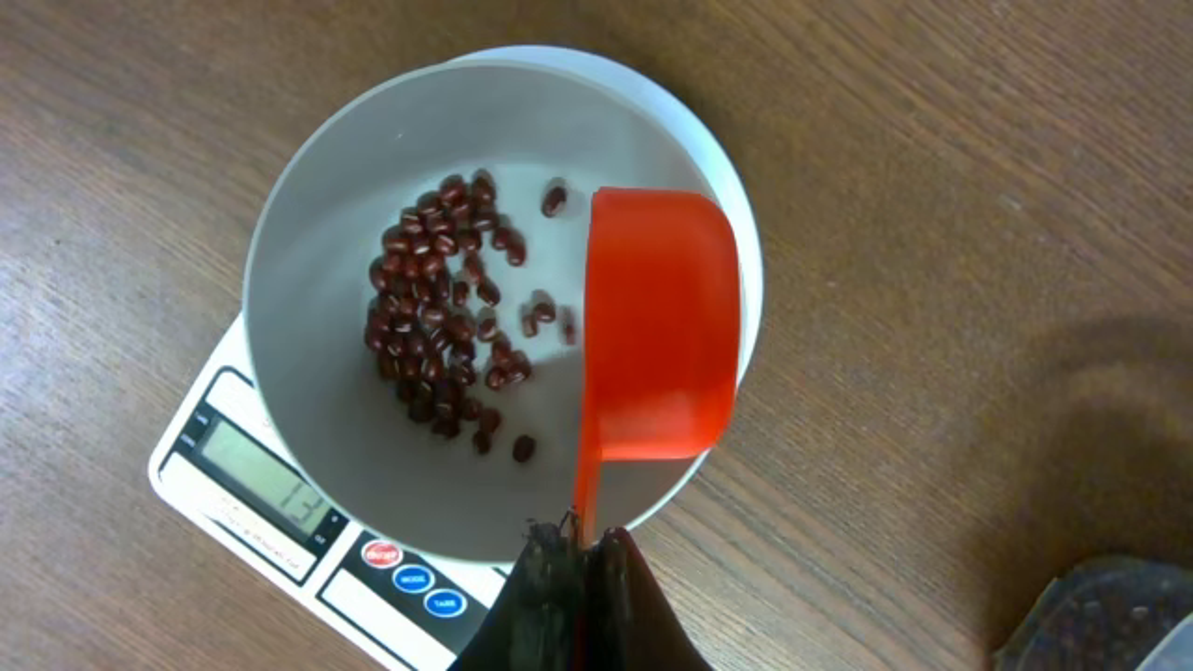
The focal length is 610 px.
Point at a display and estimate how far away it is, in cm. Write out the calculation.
Position in the image: (230, 450)
Endpoints: (207, 433), (319, 520)
Span in pixels = √((319 − 207)² + (520 − 433)²) = 142 px
Physical span ≈ 5.1 cm
Depth = focal length × physical span ÷ span in pixels = 610 × 5.1 ÷ 142 = 21.9 cm
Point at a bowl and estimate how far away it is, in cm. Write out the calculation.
Position in the image: (515, 120)
Endpoints: (344, 509), (551, 69)
Span in pixels = √((551 − 344)² + (509 − 69)²) = 486 px
Physical span ≈ 11.7 cm
Depth = focal length × physical span ÷ span in pixels = 610 × 11.7 ÷ 486 = 14.7 cm
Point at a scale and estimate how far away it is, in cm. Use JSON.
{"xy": [403, 599], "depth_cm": 21.9}
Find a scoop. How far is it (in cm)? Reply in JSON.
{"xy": [660, 280], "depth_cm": 9.7}
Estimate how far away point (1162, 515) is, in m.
0.226
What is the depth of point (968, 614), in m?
0.230
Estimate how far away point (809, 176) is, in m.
0.223
